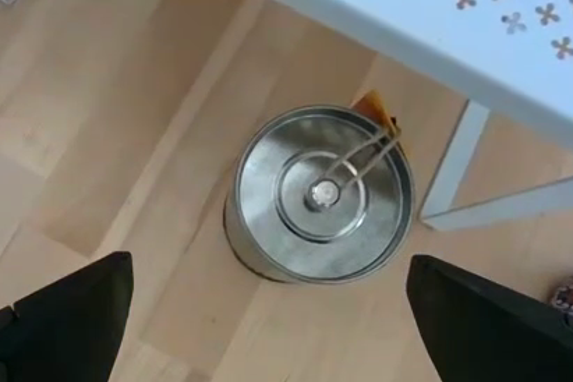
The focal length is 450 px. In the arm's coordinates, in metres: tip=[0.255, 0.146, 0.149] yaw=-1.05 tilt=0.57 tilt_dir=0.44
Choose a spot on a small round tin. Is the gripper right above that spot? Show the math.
Small round tin: at (317, 229)
Where the gripper would land: (230, 286)
Gap right in the picture ~ 0.032 m
Gap up in the picture ~ 0.022 m
Picture right, in the arm's axes = (cos(yaw), sin(yaw)) = (cos(-1.05), sin(-1.05)) = (0.498, -0.867)
Picture up, in the arm's axes = (-sin(yaw), cos(yaw)) = (0.867, 0.498)
Move = gap right * picture right + gap up * picture up = 0.032 * (0.498, -0.867) + 0.022 * (0.867, 0.498) = (0.035, -0.017) m
Target = tip + move = (0.255, 0.146) + (0.035, -0.017) = (0.290, 0.129) m
Length of the move = sqrt(0.035**2 + (-0.017)**2) = 0.039 m
Lined up (within 0.02 m)? 0.039 >= 0.02, so no
